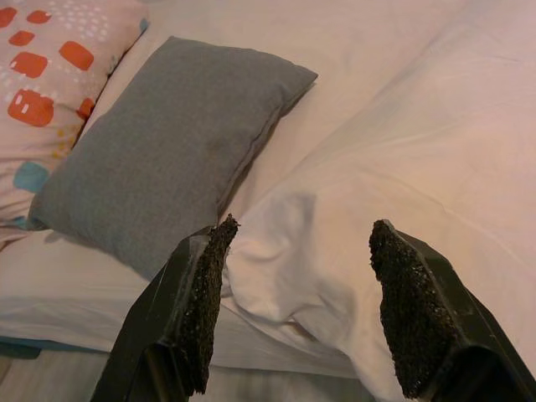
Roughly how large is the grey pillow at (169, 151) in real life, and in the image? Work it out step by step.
Actual size ≈ 36.2 cm
Opposite edges: (98, 245), (247, 49)
Size in pixels = √((247 - 98)² + (245 - 49)²) = 246 px
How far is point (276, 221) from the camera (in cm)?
31.6
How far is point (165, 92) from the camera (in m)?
0.468
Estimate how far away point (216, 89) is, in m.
0.470
